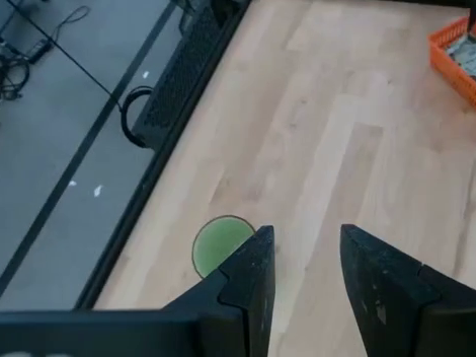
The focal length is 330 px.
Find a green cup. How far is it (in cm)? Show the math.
Position in the image: (217, 243)
Opposite edges: (192, 262), (241, 218)
Size in pixels = sqrt((241 - 192)^2 + (262 - 218)^2) = 66 px
Real size ≈ 8.2 cm
Distance from the camera = focal length * real size / size in pixels = 330 * 8.2 / 66 = 41.0 cm
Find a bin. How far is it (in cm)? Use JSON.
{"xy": [455, 77], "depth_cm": 52.3}
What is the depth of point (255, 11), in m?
0.711
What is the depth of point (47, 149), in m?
1.866
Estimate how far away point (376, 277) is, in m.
0.076
